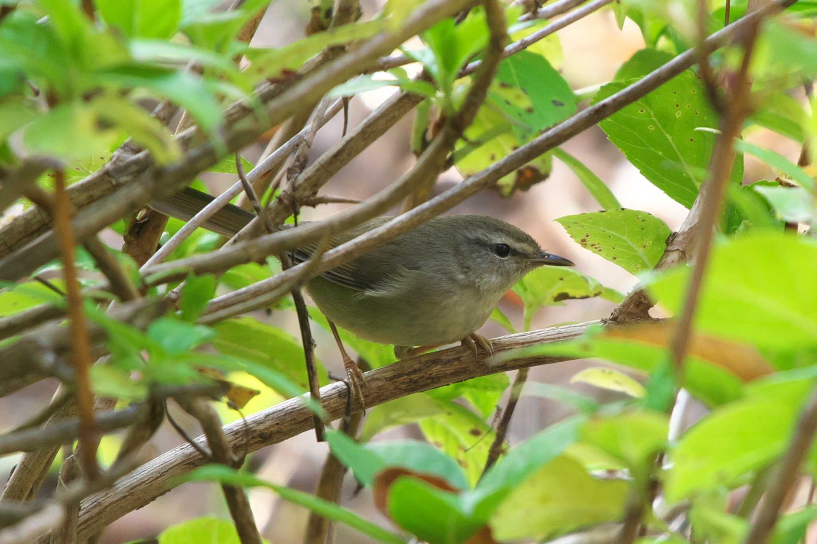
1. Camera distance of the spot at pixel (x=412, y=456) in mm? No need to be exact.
The spot at pixel (x=412, y=456) has a depth from the camera of 256 mm.
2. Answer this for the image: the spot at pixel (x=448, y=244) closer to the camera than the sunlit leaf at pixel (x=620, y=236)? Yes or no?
No.
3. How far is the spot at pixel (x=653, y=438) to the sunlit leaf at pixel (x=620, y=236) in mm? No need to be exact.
The actual distance between the spot at pixel (x=653, y=438) and the sunlit leaf at pixel (x=620, y=236) is close to 191 mm.
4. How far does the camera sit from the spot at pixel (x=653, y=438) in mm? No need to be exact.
The distance from the camera to the spot at pixel (x=653, y=438) comes out to 222 mm.
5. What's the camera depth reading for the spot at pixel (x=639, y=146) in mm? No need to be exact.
The picture puts the spot at pixel (x=639, y=146) at a depth of 409 mm.
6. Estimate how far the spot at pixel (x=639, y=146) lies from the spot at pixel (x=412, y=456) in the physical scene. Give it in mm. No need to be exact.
The straight-line distance between the spot at pixel (x=412, y=456) and the spot at pixel (x=639, y=146) is 192 mm.
